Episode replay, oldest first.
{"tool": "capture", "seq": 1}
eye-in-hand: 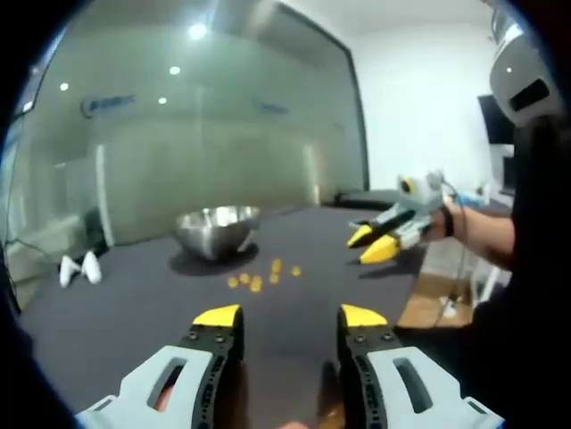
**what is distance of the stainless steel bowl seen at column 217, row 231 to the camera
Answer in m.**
0.293

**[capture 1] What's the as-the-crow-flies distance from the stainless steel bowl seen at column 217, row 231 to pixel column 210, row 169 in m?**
0.499

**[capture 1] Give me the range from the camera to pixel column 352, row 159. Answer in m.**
1.380

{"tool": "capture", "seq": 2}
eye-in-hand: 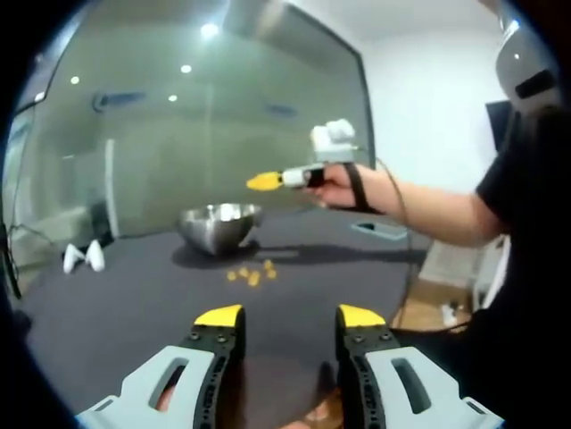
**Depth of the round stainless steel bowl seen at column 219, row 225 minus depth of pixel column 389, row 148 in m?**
-1.117

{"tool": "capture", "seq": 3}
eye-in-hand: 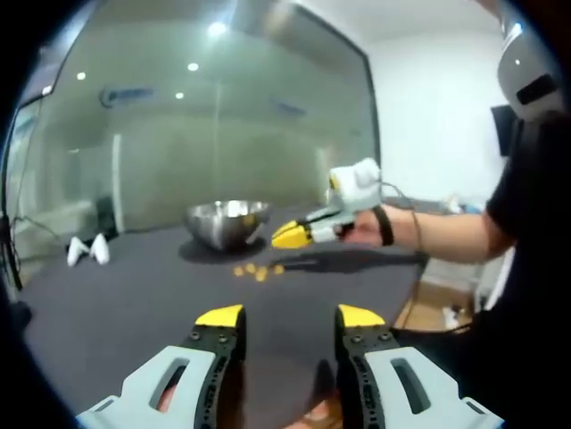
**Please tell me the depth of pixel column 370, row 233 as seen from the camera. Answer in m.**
0.300

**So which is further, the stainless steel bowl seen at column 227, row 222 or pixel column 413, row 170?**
pixel column 413, row 170

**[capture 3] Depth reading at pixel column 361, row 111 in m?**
1.280

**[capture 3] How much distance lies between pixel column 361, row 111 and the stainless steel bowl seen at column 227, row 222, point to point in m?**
1.462

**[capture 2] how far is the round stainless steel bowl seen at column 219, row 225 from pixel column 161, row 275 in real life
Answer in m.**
0.152

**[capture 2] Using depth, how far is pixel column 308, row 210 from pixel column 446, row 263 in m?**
1.299

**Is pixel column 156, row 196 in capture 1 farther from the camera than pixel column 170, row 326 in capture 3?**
Yes.

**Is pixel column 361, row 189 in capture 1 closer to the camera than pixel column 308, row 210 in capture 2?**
No.

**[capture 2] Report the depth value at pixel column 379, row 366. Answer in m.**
0.046

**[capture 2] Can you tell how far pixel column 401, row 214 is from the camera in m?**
0.283

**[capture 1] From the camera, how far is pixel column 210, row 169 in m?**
0.694

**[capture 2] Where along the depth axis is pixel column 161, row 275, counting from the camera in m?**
0.273

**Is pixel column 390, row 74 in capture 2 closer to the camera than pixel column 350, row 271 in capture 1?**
No.

